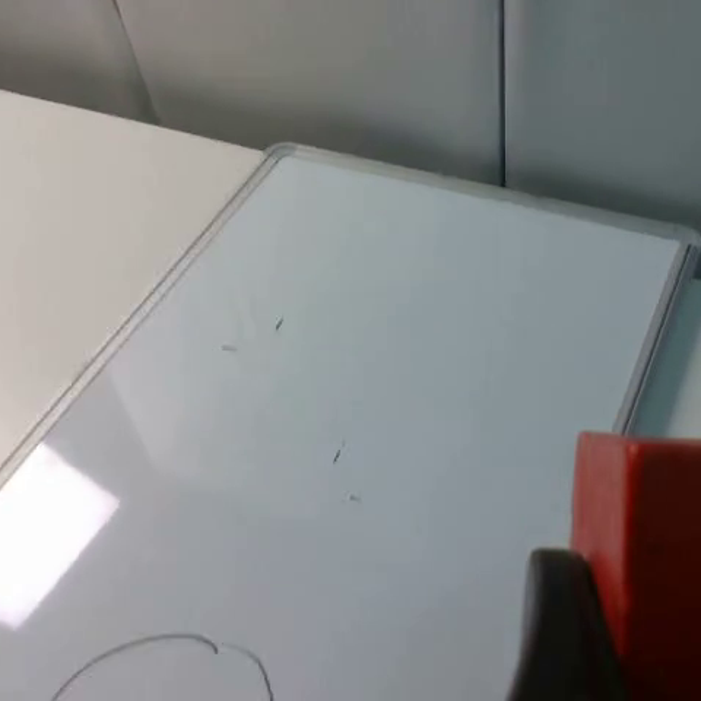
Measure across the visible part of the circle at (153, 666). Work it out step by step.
True span ≈ 10.5 cm
Opposite edges: (83, 666), (263, 666)
Span in pixels = 263 - 83 = 180 px
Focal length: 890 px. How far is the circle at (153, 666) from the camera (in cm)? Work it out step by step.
Distance from the camera = focal length * true span / span in pixels = 890 * 10.5 / 180 = 51.9 cm
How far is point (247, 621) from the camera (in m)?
0.53
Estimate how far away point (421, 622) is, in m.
0.52
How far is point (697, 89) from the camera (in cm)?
65.0
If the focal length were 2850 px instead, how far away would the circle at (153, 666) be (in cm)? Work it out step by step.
Distance from the camera = focal length * true span / span in pixels = 2850 * 10.5 / 180 = 166.2 cm
